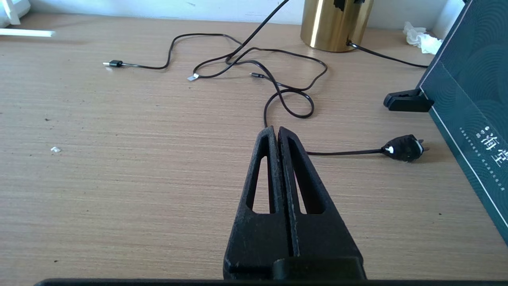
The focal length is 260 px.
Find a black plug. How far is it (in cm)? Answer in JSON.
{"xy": [405, 149], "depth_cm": 32.4}
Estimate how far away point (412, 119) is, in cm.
38.7
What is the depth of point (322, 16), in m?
0.468
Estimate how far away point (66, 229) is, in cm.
25.3
